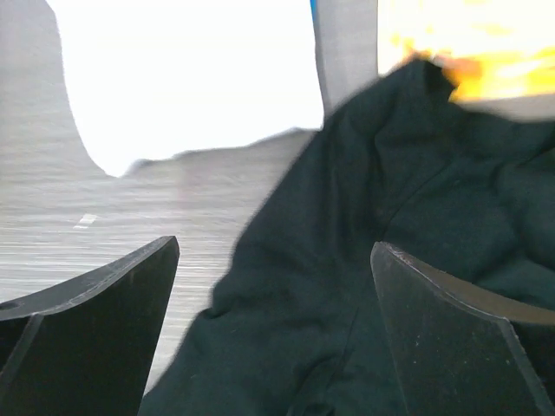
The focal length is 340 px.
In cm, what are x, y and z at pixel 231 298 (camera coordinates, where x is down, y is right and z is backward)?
(7.2, -3.8, -26.8)

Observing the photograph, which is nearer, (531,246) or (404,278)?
(404,278)

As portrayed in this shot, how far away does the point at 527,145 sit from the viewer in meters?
0.216

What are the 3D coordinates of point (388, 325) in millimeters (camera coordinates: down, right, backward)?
(43, 41, -124)

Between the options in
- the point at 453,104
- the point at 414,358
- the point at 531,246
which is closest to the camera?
the point at 414,358

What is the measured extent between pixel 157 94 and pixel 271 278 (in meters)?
0.166

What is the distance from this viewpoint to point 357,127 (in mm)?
237

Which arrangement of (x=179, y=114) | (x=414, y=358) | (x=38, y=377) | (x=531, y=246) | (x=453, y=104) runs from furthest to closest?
(x=179, y=114) > (x=453, y=104) > (x=531, y=246) > (x=414, y=358) > (x=38, y=377)

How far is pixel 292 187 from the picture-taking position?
0.841ft

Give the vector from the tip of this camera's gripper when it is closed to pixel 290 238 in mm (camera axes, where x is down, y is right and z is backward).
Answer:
(5, 12, -105)

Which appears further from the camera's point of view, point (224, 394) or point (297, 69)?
point (224, 394)

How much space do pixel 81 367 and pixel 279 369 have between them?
199 mm

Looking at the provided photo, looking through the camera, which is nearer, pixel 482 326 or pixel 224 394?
pixel 482 326

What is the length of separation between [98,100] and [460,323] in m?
0.300

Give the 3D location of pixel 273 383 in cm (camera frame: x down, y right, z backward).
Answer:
(13.2, -0.4, -25.2)

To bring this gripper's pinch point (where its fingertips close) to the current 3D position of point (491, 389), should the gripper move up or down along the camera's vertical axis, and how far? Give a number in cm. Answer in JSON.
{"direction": "down", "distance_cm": 1.9}

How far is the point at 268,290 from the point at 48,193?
0.263 meters

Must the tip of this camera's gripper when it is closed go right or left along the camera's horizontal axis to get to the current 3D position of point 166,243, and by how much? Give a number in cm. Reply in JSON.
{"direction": "left", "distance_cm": 4.2}

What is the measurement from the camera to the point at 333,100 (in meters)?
0.269

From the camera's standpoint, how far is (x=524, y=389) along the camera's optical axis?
0.061 m

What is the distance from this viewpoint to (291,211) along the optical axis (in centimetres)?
25.4

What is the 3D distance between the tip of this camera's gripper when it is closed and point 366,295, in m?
0.119

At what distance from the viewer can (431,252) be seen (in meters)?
0.229

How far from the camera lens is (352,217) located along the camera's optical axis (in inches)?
9.46

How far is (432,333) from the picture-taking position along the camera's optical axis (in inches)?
3.57

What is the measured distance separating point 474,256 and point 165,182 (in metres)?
0.257
